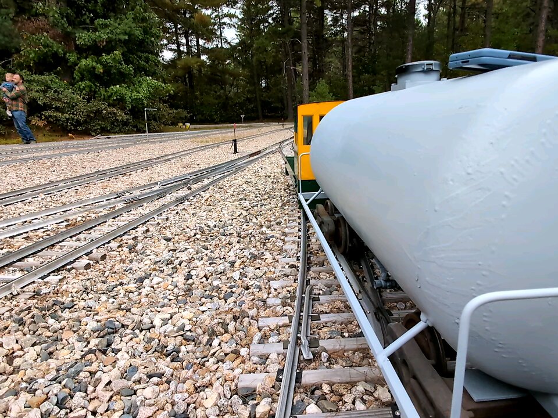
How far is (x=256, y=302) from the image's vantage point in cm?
425

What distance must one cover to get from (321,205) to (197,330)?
324 centimetres

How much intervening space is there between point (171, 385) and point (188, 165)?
11182 millimetres

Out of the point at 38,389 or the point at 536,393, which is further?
the point at 38,389

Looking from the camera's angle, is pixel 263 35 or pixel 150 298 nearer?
pixel 150 298

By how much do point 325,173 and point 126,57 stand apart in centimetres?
2597

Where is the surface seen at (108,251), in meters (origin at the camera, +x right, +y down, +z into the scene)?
(-2.58, 0.64, 5.82)

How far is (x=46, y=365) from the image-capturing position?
10.8 ft

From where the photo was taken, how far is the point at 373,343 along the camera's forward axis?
7.27 ft

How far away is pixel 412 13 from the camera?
30.9 m

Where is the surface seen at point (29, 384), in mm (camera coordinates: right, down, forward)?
(-1984, 1397, 3066)

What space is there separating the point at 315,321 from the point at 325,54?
2207 inches

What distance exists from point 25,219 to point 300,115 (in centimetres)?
540

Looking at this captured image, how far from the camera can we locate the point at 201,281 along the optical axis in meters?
4.81

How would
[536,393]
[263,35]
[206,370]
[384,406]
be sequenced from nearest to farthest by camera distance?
1. [536,393]
2. [384,406]
3. [206,370]
4. [263,35]

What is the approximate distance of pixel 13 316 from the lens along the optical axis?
404cm

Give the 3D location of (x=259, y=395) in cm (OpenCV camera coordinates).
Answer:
(-15, 142, 287)

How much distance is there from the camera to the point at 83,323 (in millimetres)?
3923

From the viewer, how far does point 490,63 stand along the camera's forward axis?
1936mm

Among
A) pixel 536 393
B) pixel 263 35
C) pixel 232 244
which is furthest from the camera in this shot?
pixel 263 35

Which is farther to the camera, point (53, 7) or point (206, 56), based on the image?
point (206, 56)

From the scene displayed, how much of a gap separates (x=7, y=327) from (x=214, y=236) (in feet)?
10.3

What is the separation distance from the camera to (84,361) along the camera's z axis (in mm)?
3318
